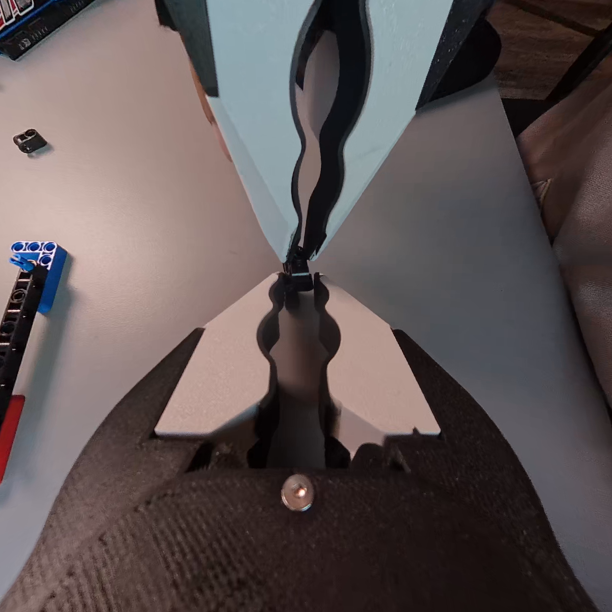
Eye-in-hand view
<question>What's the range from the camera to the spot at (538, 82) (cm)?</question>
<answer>139.3 centimetres or so.</answer>
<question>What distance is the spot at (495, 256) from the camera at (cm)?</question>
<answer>Roughly 18.4 centimetres.</answer>
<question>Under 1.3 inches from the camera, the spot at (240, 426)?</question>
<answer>no</answer>
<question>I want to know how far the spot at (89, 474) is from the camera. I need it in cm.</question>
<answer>5.6 centimetres, roughly.</answer>
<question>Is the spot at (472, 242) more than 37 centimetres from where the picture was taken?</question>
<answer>no</answer>
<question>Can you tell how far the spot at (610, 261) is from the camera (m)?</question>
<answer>Estimated at 0.157 metres.</answer>
